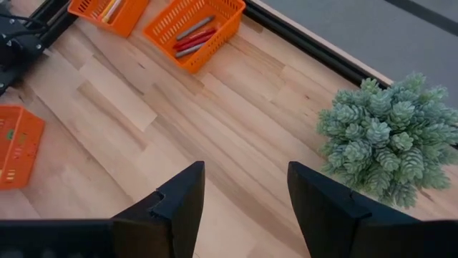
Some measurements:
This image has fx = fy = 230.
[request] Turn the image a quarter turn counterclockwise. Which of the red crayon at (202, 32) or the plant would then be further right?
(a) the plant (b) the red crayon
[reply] (a)
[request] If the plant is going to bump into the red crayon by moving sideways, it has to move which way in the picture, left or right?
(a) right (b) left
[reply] (b)
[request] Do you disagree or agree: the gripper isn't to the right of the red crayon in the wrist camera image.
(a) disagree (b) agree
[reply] (a)
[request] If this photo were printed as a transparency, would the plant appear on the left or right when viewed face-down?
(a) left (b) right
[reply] (a)
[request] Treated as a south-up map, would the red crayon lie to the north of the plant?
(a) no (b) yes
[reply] (a)
